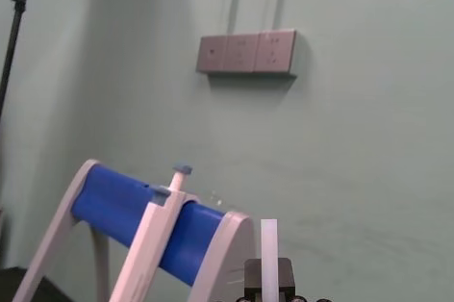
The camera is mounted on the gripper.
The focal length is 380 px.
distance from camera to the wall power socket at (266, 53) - 78.6 centimeters.
